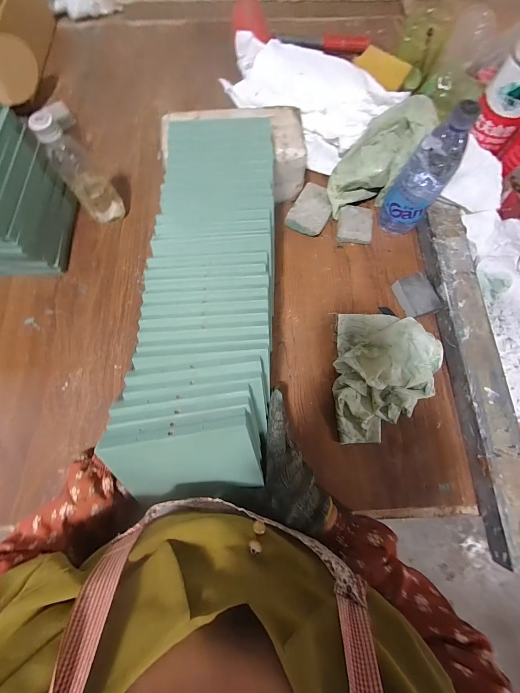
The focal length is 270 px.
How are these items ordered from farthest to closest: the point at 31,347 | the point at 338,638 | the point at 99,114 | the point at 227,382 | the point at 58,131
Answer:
the point at 99,114 > the point at 31,347 > the point at 58,131 > the point at 227,382 > the point at 338,638

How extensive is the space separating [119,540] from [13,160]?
492 mm

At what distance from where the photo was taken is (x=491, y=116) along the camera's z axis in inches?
17.30

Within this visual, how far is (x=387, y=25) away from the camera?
0.631 m

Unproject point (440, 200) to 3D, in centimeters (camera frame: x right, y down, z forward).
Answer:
(31.5, -25.5, 47.7)

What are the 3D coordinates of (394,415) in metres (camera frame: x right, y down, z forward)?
(0.203, 0.104, 0.410)

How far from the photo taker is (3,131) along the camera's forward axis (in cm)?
35.8

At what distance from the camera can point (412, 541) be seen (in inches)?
43.69

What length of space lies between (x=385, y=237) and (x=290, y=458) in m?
0.425

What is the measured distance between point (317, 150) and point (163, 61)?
433 millimetres

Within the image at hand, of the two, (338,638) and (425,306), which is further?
(425,306)

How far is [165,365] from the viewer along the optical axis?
0.292 m

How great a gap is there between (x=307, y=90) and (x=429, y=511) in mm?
781

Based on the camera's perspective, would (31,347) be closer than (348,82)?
Yes

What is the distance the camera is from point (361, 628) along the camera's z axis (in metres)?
0.187

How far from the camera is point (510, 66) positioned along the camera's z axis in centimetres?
40.2

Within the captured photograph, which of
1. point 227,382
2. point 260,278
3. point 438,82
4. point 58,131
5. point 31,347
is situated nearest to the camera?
point 227,382

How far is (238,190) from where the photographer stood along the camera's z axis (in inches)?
13.76

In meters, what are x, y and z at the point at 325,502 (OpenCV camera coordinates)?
(0.078, 0.185, 0.324)

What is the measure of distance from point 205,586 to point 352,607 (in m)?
0.109

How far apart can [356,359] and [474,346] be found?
17.2cm

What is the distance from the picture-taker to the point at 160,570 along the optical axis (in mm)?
195

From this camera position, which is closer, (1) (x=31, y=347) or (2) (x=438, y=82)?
(1) (x=31, y=347)
